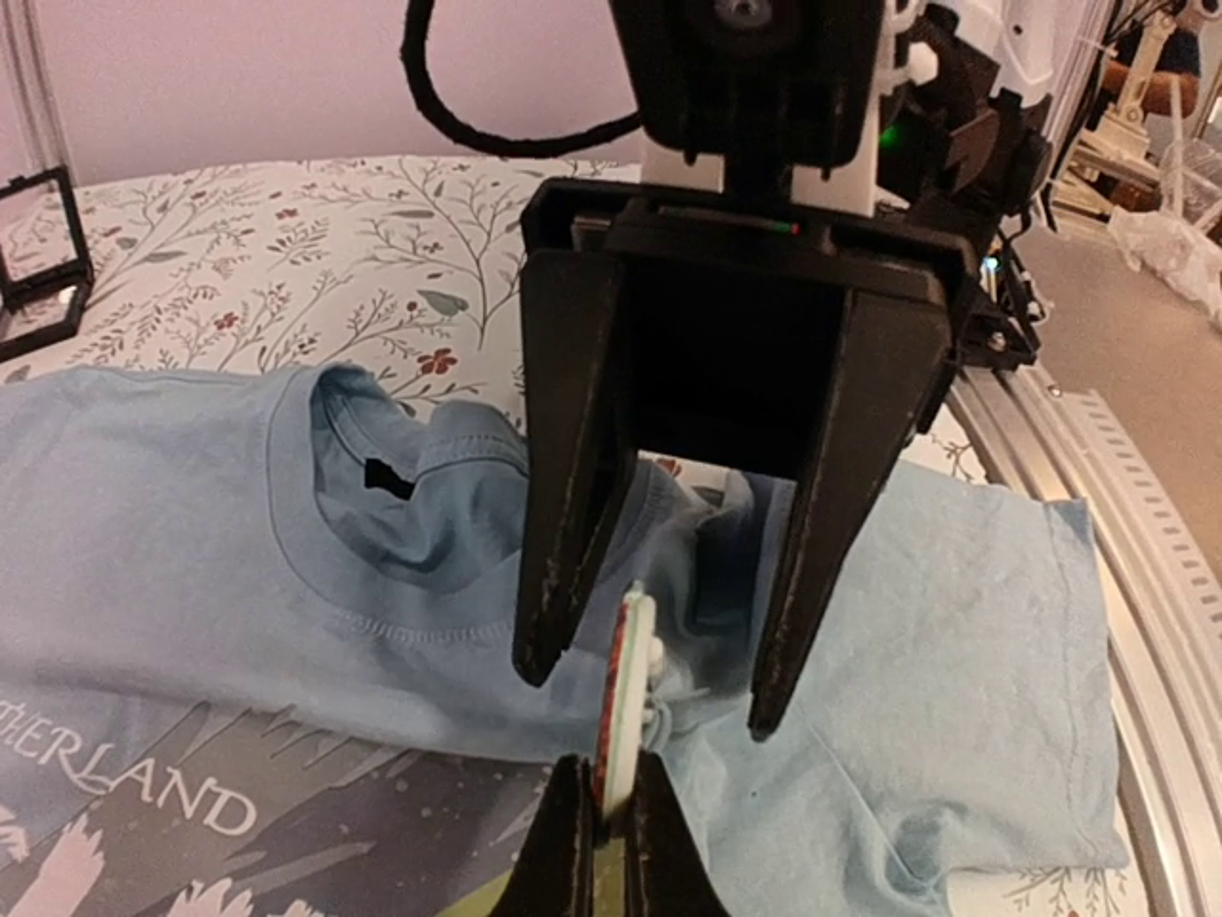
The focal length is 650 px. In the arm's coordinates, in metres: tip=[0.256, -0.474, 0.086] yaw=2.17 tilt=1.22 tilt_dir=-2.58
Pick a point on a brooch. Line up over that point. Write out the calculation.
Brooch: pixel (629, 677)
Going straight down, the gripper lands at: (607, 779)
Error right in the picture ≈ 0.001 m
Error up in the picture ≈ 0.010 m
Picture right, in the arm's axes = (cos(yaw), sin(yaw)) = (cos(2.17), sin(2.17)) = (-0.564, 0.826)
Picture up, in the arm's axes = (-sin(yaw), cos(yaw)) = (-0.826, -0.564)
Move = error right * picture right + error up * picture up = 0.001 * (-0.564, 0.826) + 0.010 * (-0.826, -0.564) = (-0.009, -0.005) m
Goal = tip + move = (0.256, -0.474) + (-0.009, -0.005) = (0.247, -0.479) m
Length of the move = sqrt((-0.009)^2 + (-0.005)^2) = 0.010 m
Lined up to begin with (within 0.02 m)? 0.010 < 0.02, so yes
